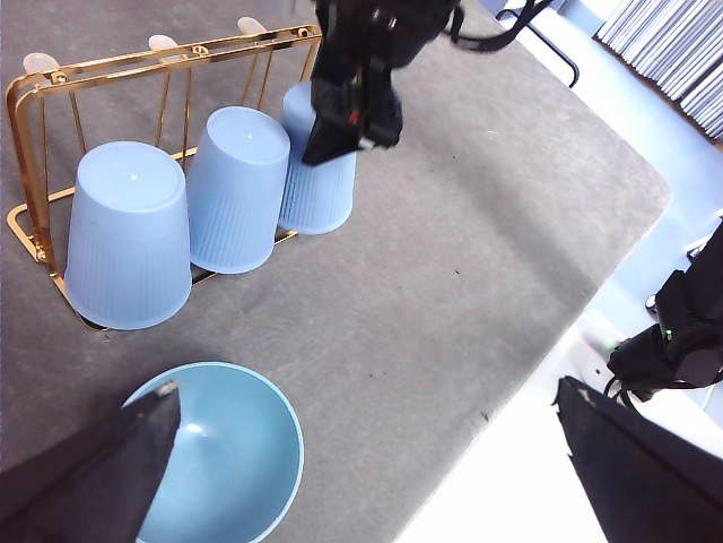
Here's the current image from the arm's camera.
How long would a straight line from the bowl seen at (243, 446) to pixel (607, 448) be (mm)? 318 millimetres.
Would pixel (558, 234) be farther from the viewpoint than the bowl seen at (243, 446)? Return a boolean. True
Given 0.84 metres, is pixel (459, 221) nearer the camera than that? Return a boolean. True
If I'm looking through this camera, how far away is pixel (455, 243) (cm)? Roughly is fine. 60 centimetres.
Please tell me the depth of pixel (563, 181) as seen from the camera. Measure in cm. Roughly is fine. 76 centimetres.
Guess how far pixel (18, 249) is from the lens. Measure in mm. 406 millimetres.
